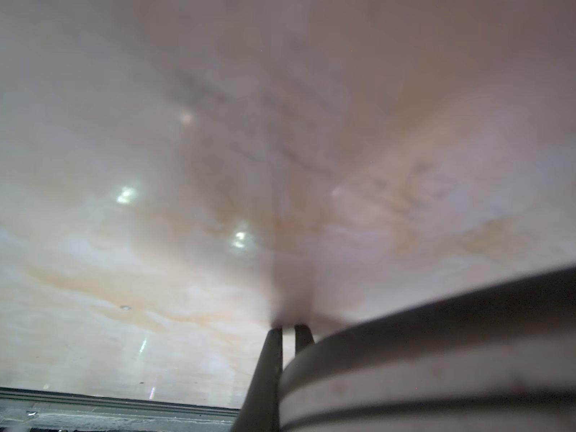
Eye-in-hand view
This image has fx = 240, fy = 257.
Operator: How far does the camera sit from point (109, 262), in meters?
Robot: 0.062 meters.
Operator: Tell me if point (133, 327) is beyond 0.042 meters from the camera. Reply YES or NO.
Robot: YES.
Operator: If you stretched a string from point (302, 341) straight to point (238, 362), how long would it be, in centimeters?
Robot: 6.3 centimeters.
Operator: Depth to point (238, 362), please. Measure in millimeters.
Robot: 132 millimeters.
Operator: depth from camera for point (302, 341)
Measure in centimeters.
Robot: 8.7 centimeters.
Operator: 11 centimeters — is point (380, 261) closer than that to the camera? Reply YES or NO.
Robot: YES.
